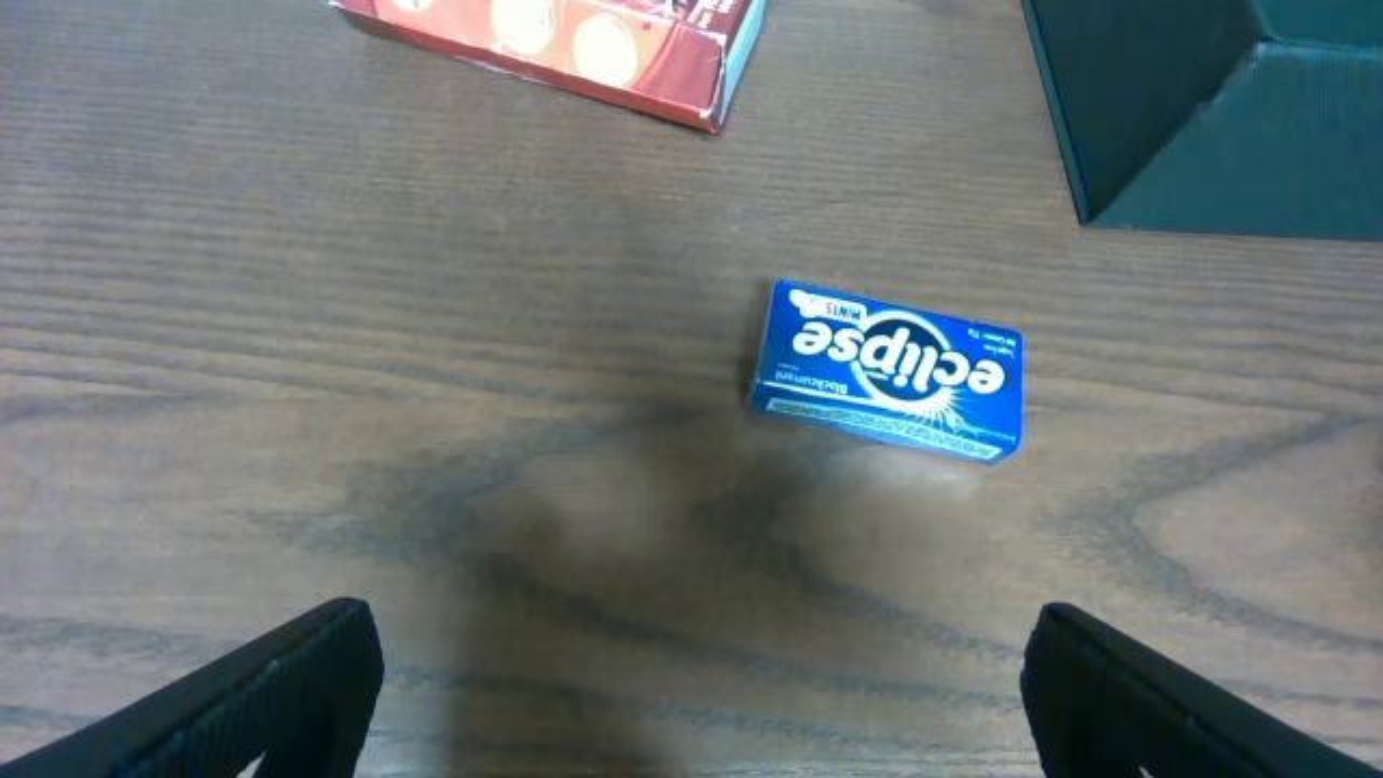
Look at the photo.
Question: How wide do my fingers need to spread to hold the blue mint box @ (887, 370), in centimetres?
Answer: about 3.9 centimetres

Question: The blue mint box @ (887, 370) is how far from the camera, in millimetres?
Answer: about 198 millimetres

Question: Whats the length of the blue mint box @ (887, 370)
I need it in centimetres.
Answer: about 7.5 centimetres

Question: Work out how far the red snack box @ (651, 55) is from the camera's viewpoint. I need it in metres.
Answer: about 0.227 metres

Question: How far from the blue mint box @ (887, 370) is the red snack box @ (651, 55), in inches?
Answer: about 5.0 inches

